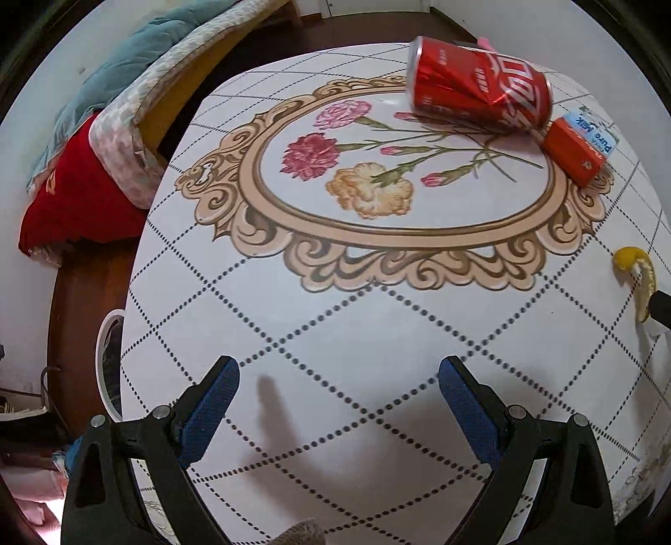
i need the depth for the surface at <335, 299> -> 13.5 centimetres from the camera.
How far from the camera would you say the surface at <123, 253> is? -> That's 80.7 centimetres.
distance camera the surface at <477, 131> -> I'd say 14.9 centimetres.
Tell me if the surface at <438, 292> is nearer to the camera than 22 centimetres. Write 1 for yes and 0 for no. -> 1
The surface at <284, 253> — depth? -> Roughly 14.8 centimetres.
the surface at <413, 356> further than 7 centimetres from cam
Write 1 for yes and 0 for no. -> 1
